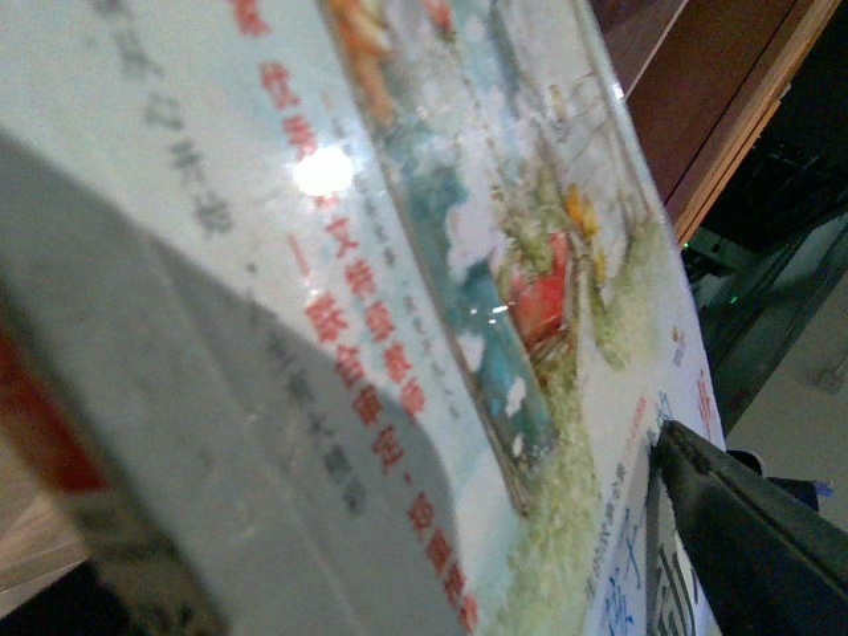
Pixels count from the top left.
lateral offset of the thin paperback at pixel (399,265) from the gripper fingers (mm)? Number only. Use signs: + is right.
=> -12
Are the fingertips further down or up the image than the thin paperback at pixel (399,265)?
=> down
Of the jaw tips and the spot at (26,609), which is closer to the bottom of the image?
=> the spot at (26,609)
